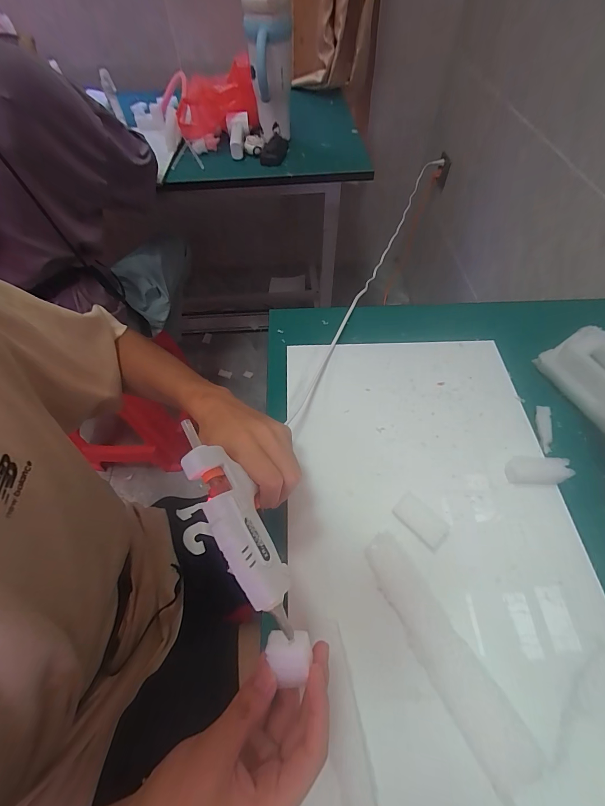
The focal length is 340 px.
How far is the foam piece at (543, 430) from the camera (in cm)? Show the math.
Edges: (542, 406), (545, 454)
Actual size ~ 5.9 cm
Apparent size = sqrt((545 - 542)**2 + (454 - 406)**2) = 48 px
Depth = focal length * actual size / apparent size = 340 * 5.9 / 48 = 41.8 cm
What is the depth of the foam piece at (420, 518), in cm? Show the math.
Edges: (399, 500), (443, 541)
Actual size ~ 6.2 cm
Apparent size = sqrt((443 - 399)**2 + (541 - 500)**2) = 60 px
Depth = focal length * actual size / apparent size = 340 * 6.2 / 60 = 35.1 cm
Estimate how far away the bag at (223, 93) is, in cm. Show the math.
Edges: (177, 109), (254, 94)
Actual size ~ 20.5 cm
Apparent size = sqrt((254 - 177)**2 + (109 - 94)**2) = 78 px
Depth = focal length * actual size / apparent size = 340 * 20.5 / 78 = 89.4 cm
